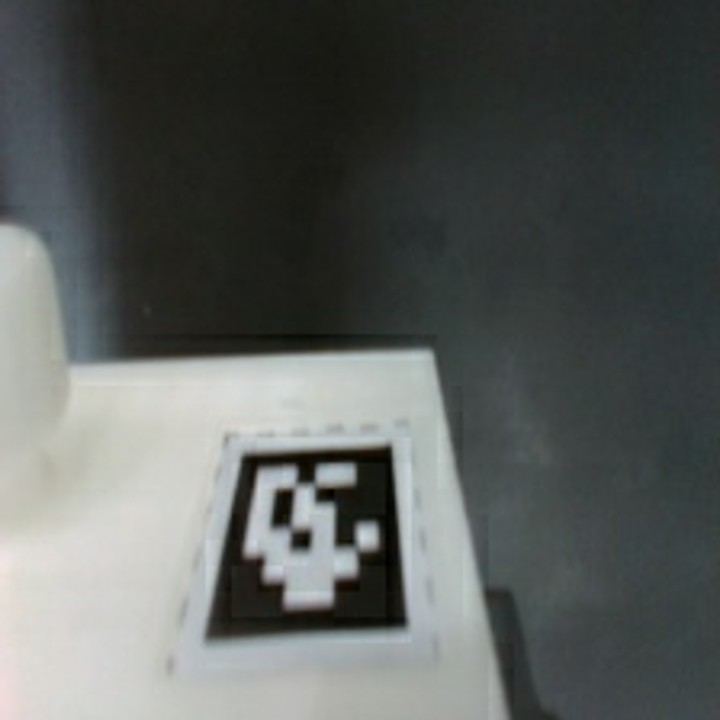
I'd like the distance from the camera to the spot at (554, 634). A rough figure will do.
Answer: Approx. 159 millimetres
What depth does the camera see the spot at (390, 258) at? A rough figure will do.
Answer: Approx. 133 millimetres
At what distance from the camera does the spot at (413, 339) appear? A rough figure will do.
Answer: Approx. 138 millimetres
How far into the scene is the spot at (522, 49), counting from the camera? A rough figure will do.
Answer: Approx. 123 millimetres
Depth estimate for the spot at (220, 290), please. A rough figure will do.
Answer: Approx. 134 millimetres
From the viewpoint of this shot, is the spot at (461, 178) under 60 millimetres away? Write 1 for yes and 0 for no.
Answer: 0
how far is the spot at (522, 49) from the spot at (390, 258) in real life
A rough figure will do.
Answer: Approx. 43 millimetres
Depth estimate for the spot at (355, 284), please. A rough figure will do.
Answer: Approx. 134 millimetres
